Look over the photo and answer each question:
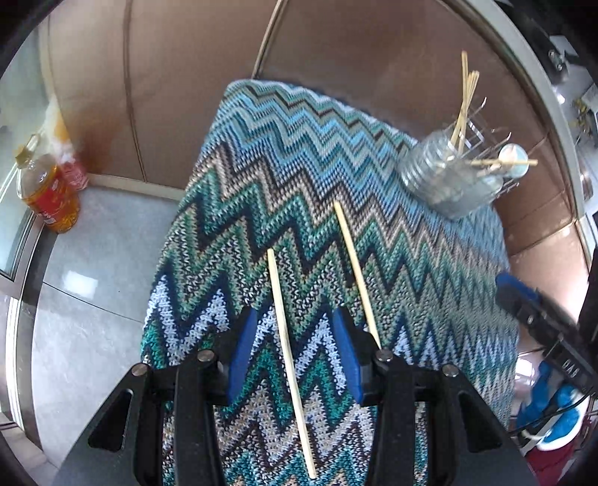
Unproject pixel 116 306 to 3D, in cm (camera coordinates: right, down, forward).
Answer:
(-50.5, 15.4, 48.6)

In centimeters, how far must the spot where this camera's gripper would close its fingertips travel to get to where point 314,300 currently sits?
5.1

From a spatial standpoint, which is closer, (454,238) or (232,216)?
(232,216)

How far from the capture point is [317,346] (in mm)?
166

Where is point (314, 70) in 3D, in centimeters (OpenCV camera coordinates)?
(3.0, -28.5, 27.7)

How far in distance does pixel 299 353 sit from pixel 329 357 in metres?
0.03

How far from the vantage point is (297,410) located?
139mm

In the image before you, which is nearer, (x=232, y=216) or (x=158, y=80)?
(x=232, y=216)

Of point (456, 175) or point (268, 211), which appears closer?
point (268, 211)

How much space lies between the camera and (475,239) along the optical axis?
31.1cm

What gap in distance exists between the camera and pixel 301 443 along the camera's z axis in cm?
12.9

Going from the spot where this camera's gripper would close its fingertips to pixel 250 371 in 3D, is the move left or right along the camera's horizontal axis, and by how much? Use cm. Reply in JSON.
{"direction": "left", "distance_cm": 3.2}

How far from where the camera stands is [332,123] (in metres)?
0.28

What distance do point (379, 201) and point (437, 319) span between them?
15.3 cm

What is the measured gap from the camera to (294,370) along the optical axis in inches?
6.05

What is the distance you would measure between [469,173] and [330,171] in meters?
0.18

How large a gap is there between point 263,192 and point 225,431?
0.644 feet

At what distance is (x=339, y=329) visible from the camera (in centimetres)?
10.8

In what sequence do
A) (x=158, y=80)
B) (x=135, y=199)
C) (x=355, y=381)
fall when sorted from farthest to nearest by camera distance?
(x=135, y=199)
(x=158, y=80)
(x=355, y=381)

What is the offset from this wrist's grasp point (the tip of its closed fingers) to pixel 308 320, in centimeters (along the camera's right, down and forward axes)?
(1.0, 1.9, 4.1)

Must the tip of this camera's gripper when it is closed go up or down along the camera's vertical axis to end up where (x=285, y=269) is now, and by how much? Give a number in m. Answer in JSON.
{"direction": "up", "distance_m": 0.020}

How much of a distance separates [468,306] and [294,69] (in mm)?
439

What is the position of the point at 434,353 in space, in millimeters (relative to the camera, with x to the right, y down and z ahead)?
(151, 112, 200)

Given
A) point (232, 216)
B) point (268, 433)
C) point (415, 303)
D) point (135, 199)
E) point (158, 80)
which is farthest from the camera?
point (135, 199)

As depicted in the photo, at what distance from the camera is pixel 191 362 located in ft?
0.23

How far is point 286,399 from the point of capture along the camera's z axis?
14.2cm

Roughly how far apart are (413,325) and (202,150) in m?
0.27
